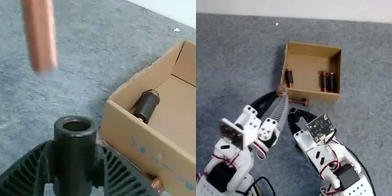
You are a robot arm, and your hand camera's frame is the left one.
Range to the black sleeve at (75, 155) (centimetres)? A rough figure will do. Approximately 11 cm.
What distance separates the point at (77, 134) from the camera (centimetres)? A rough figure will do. Close to 10 cm.
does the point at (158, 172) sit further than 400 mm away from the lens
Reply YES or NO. NO.
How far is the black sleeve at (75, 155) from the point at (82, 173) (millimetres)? Just about 10 mm.
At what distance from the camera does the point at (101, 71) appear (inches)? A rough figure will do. It's roughly 13 in from the lens.
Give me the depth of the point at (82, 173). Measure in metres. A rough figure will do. Looks like 0.11 m.
